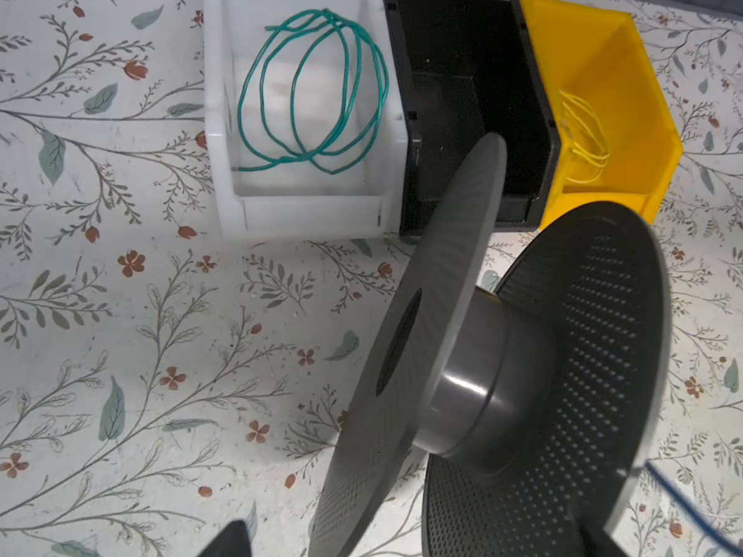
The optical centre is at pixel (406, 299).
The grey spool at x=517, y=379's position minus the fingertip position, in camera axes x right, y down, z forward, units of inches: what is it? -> (1.7, -0.9, 2.8)
